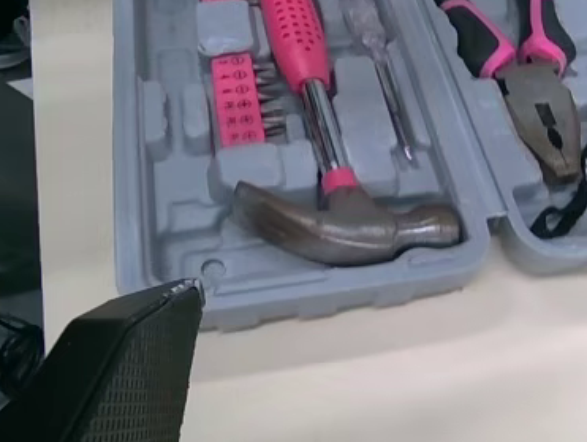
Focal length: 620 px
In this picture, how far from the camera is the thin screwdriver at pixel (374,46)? Roughly 25.8 cm.
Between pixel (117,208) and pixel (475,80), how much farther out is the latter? The gap is 3.3 cm.
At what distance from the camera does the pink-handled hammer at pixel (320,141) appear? Maybe 23.1 cm.
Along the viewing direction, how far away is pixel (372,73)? Estimated at 24.8 cm.
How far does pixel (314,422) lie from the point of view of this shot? 18.8 cm, roughly.
